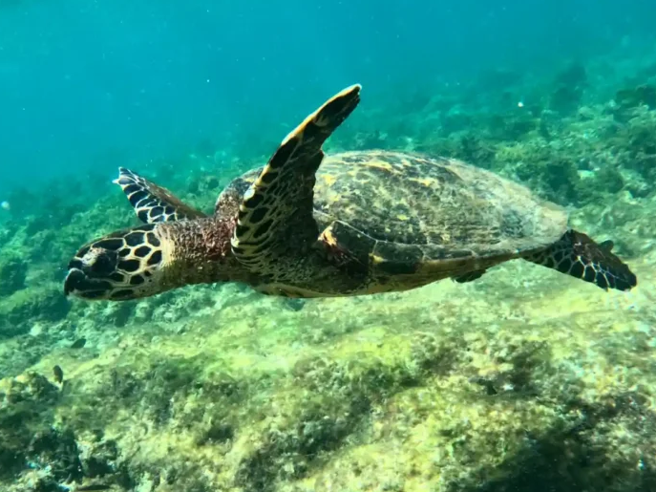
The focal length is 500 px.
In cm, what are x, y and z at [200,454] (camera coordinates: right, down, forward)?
(-98, 157, 384)

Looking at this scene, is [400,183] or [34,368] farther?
[34,368]

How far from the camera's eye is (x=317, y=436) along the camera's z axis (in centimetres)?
360

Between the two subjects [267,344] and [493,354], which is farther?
[267,344]

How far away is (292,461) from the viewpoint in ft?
11.7

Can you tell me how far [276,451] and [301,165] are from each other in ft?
7.28

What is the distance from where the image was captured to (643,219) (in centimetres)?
748

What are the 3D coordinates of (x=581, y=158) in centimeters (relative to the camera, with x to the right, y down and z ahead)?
(534, -188, 1076)

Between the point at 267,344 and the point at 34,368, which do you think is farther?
the point at 34,368

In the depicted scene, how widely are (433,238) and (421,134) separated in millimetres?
14601

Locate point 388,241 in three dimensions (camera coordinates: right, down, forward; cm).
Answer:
(40, -4, 335)

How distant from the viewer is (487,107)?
20.2m

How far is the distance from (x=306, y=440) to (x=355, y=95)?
251 centimetres

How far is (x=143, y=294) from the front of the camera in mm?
2974

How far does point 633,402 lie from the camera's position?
314 cm

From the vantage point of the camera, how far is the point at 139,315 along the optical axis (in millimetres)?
7945

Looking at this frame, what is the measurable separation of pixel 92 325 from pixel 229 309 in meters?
3.22

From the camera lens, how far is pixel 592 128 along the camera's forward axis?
43.0ft

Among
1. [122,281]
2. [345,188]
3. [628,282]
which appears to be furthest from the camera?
[628,282]

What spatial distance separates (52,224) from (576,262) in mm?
14508

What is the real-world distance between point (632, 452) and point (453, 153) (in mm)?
10079

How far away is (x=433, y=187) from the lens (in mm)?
3811

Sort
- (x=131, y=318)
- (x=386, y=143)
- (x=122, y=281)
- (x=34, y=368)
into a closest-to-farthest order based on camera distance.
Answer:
(x=122, y=281), (x=34, y=368), (x=131, y=318), (x=386, y=143)
